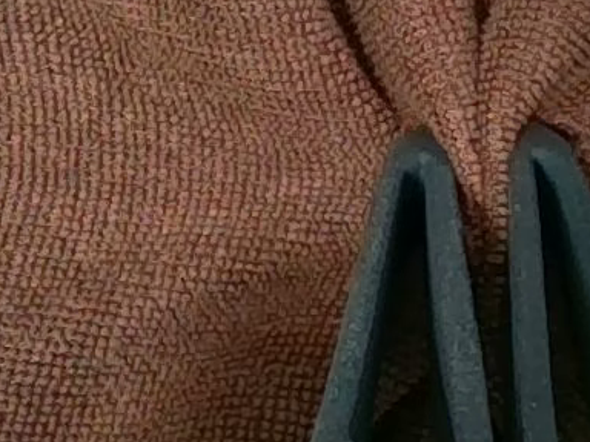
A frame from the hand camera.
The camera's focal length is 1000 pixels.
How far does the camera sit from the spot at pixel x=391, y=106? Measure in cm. 13.3 centimetres
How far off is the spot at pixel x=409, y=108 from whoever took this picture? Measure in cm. 12.8 centimetres
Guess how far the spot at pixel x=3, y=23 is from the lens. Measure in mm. 134 millimetres
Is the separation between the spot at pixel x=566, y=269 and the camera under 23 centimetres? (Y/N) Y
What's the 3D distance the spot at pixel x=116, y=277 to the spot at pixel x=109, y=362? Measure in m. 0.011 metres
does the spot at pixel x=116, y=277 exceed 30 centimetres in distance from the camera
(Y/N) N
